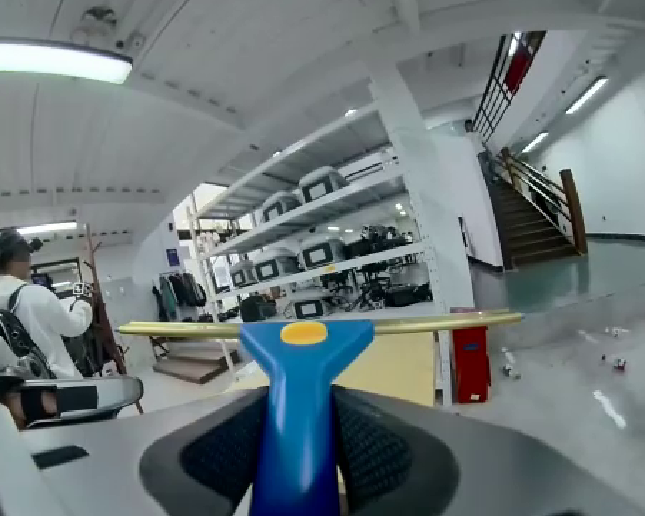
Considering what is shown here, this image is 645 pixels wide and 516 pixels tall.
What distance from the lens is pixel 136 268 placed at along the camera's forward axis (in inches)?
139.64

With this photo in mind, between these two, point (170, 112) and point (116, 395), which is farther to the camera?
point (170, 112)

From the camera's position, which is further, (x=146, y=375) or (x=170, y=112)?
(x=146, y=375)

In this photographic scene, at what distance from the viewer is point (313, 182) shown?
1.460 meters

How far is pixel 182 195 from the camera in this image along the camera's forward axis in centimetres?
278.8

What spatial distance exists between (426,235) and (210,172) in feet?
8.619

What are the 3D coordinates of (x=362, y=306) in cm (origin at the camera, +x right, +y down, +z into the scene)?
(30.2, 35.9, 157.2)

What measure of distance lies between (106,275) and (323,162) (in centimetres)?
434.1

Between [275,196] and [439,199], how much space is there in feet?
3.939

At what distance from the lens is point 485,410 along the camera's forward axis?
0.920 metres

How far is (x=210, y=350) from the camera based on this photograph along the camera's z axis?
2.816 m

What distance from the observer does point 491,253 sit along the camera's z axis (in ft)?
9.896

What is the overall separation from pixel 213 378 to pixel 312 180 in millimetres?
2535

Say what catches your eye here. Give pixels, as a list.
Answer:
- blue handle [292, 472]

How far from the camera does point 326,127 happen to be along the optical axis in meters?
1.259

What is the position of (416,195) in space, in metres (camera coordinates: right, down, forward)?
(0.507, -0.342, 1.118)

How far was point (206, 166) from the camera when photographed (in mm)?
2481

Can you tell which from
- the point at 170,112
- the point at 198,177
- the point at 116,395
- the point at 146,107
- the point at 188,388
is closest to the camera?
the point at 116,395
